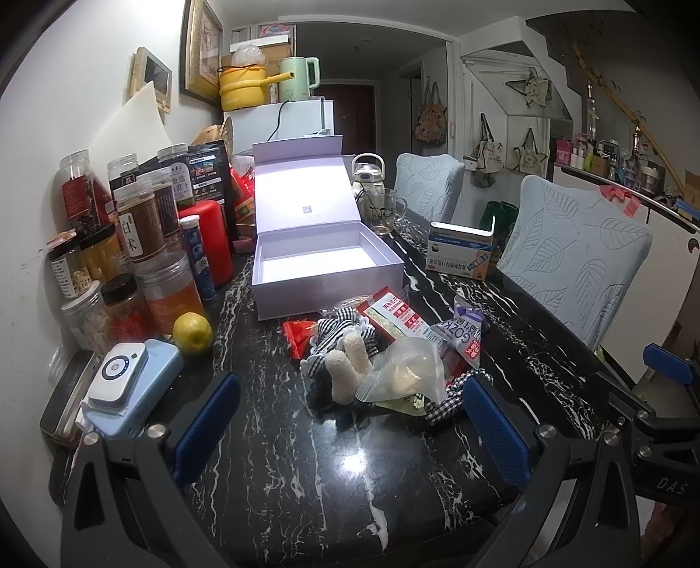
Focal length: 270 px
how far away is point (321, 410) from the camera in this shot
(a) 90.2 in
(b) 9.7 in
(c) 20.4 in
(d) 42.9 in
(b) 9.7 in

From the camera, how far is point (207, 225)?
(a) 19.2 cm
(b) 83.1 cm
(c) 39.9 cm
(c) 39.9 cm

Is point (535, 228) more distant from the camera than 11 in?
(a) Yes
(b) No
(a) Yes

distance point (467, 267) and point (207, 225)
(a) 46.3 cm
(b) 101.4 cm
(a) 46.3 cm

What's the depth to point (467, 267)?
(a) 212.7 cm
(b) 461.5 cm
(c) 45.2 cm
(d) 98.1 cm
(c) 45.2 cm

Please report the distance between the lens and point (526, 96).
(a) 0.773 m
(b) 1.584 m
(b) 1.584 m

